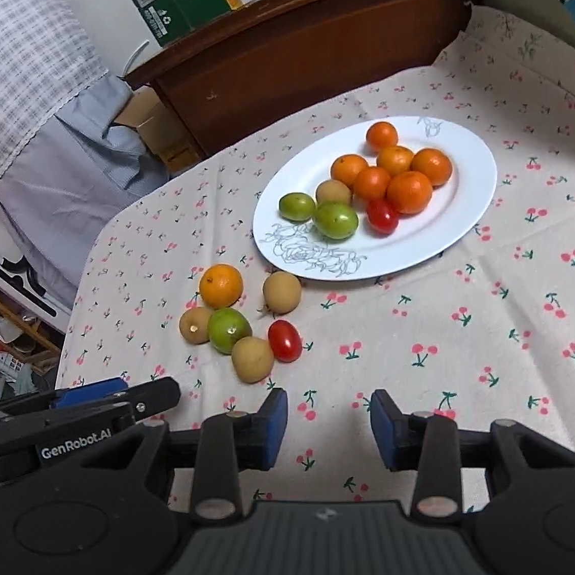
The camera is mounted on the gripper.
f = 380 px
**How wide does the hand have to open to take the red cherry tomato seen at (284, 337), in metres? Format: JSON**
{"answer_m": 0.019}

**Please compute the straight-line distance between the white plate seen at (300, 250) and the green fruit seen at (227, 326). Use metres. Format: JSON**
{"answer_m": 0.078}

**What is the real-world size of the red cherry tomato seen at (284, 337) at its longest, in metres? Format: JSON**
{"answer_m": 0.027}

